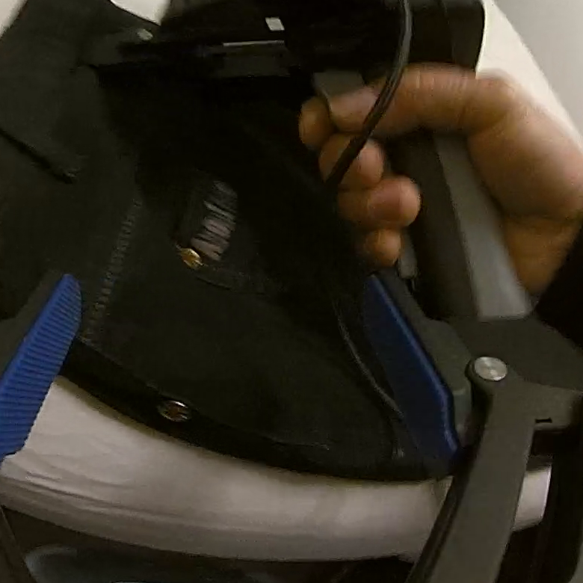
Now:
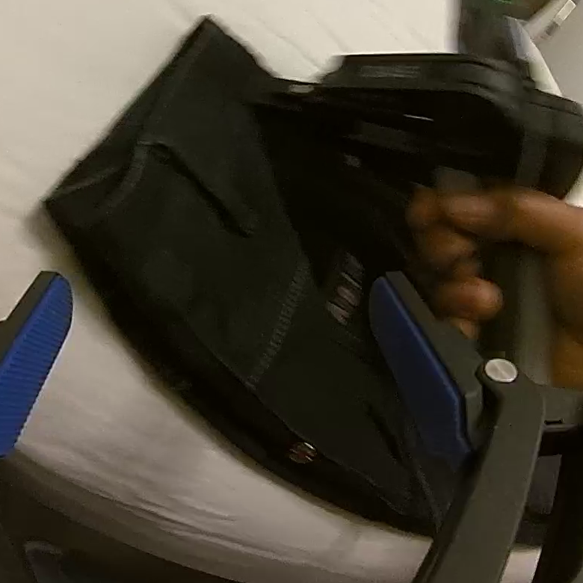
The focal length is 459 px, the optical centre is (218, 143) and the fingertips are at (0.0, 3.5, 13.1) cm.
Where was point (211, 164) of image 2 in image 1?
[29, 115]
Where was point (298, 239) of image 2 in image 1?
[134, 174]
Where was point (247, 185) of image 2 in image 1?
[76, 130]
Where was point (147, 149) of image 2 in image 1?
out of view
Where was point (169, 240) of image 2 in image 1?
out of view
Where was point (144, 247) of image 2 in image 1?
out of view
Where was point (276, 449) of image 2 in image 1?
[145, 407]
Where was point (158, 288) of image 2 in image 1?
out of view
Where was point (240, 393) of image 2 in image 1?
[79, 349]
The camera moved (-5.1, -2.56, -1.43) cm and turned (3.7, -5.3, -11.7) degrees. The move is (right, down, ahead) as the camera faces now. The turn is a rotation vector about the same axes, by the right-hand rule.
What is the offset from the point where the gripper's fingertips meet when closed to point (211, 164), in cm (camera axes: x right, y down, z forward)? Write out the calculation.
Match in image 1: (29, 115)
Lens distortion: large, but it has little effect on this depth
Corrected for the turn = (29, 115) rotated by (-3.7, 5.3, 11.7) degrees = (84, 113)
Parallax in x = 84 - 211 = -127 px
Pixels from centre = 84 - 218 = -134 px
Depth = (focal length * move right - pixels from centre * move ahead) / parallax = (459 * (-5.1) - (-134) * (-1.43)) / (-127) = (-2340.9 - 191.62) / (-127) = -2532.52 / (-127) = 19.9 cm
Right of the camera = (x - centre x) * depth / focal length = (211 - 218) * 19.9 / 459 = -0.3 cm
Down from the camera = (y - centre y) * depth / focal length = (164 - 143) * 19.9 / 459 = 0.9 cm
From the fingertips = (right, down, depth) - fingertips = (-0.3, 0.9, 19.9) - (0.0, 3.5, 13.1) = (-0.3, -2.6, 6.8) cm
Between the fingers? no
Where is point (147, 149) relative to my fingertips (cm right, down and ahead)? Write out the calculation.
Match in image 1: out of view, so can't triangulate
Depth by eye: about 19.1 cm
Right of the camera = (x - centre x) * depth / focal length = (147 - 218) * 19.1 / 459 = -3.0 cm
Down from the camera = (y - centre y) * depth / focal length = (149 - 143) * 19.1 / 459 = 0.2 cm
From the fingertips = (right, down, depth) - fingertips = (-3.0, 0.2, 19.1) - (0.0, 3.5, 13.1) = (-3.0, -3.3, 6.0) cm
Between the fingers? no
